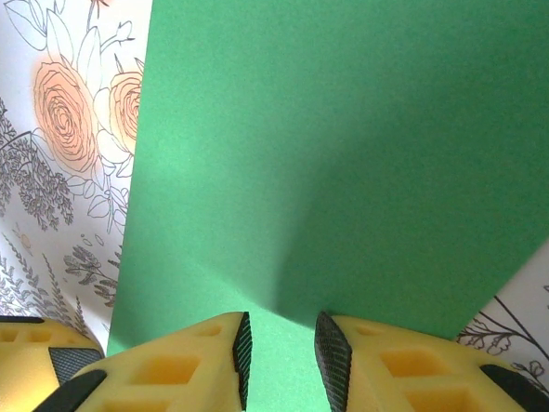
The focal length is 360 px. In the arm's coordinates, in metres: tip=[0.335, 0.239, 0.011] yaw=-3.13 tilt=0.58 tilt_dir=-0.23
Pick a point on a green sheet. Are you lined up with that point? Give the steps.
Green sheet: at (360, 133)
Going straight down, the gripper lands at: (297, 321)
Gap right in the image ≈ 0.016 m
Gap up in the image ≈ 0.051 m
Image right, in the arm's axes = (cos(yaw), sin(yaw)) = (cos(-3.13), sin(-3.13)) = (-1.000, -0.012)
Image up, in the arm's axes = (-sin(yaw), cos(yaw)) = (0.012, -1.000)
Move = gap right × image right + gap up × image up = 0.016 × (-1.000, -0.012) + 0.051 × (0.012, -1.000) = (-0.015, -0.051) m
Target = tip + move = (0.335, 0.239) + (-0.015, -0.051) = (0.320, 0.188) m
Distance to move = √((-0.015)² + (-0.051)²) = 0.053 m
Lined up (within 0.02 m)? 0.053 ≥ 0.02, so no
